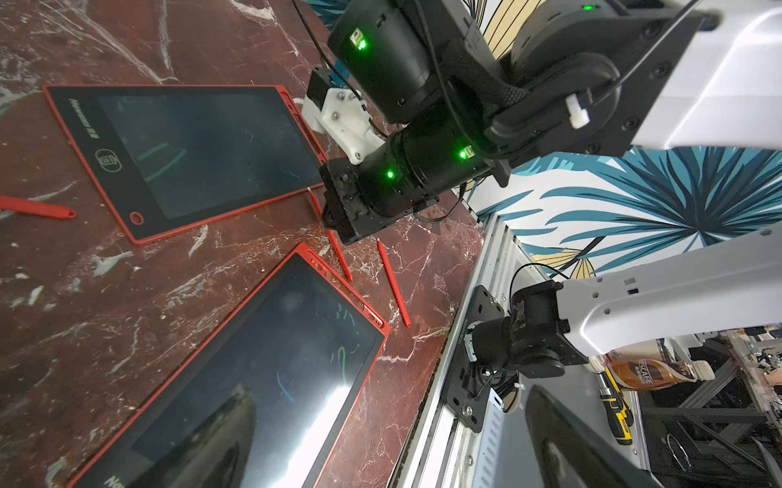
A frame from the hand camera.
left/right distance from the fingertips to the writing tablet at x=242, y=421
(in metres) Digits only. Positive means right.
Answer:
-0.047
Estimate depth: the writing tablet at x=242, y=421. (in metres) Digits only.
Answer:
0.086
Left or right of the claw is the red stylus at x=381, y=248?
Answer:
left
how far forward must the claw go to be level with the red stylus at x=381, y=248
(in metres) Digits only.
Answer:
0.271
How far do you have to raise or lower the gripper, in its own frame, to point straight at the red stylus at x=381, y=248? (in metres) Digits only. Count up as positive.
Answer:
-0.089
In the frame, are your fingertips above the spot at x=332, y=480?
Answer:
yes
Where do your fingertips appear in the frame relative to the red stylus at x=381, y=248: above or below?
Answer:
below
